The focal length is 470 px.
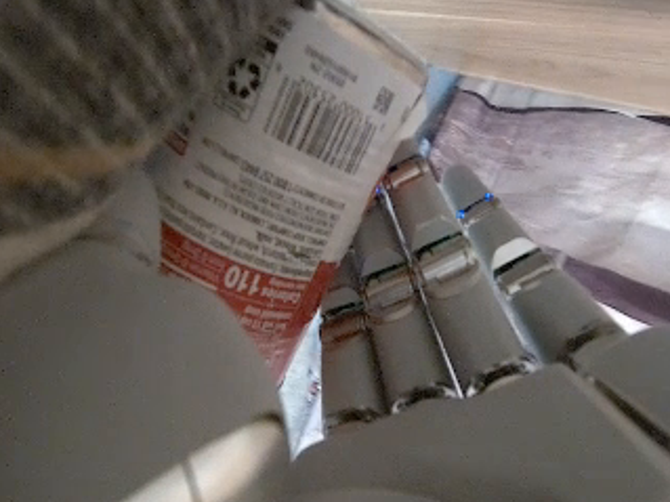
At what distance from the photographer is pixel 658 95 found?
483 millimetres

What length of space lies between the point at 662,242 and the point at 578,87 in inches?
7.77

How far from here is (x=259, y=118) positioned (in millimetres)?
95

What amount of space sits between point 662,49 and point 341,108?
1.397 ft

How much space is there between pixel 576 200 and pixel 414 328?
559mm

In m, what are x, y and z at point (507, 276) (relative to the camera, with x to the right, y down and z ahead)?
(0.039, 0.005, 0.106)

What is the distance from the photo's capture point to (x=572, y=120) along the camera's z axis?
24.45 inches

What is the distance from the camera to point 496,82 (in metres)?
0.729

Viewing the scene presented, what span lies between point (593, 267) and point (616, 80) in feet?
0.610

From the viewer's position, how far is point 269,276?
0.347ft

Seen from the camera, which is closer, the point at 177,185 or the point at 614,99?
the point at 177,185

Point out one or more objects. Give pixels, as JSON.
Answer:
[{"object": "can", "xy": [267, 164]}]

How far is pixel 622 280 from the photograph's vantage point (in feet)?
1.662

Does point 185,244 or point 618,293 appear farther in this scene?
point 618,293

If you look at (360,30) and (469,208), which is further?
(469,208)

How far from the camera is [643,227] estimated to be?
0.505 metres

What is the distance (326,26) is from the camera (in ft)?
0.300

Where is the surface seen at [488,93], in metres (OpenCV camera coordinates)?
(0.239, -0.223, 0.740)
